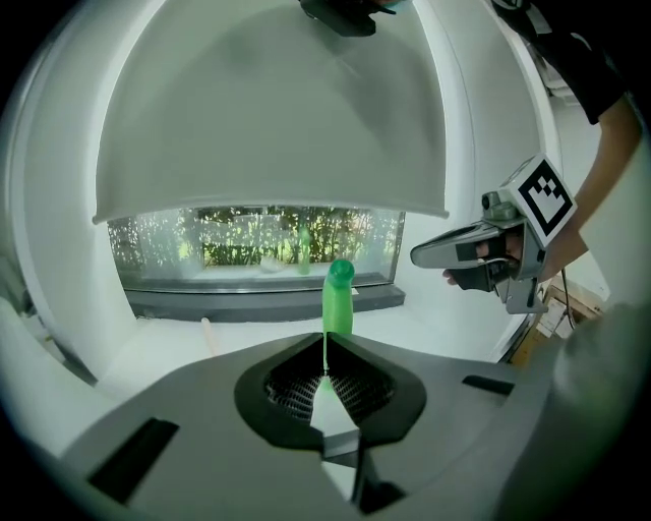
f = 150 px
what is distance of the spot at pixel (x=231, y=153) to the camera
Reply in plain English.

18.8 cm, roughly.

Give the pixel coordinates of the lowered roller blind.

(x=276, y=133)

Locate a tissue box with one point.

The camera can't see the tissue box from here.

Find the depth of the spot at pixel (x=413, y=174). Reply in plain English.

Its depth is about 26.0 cm.

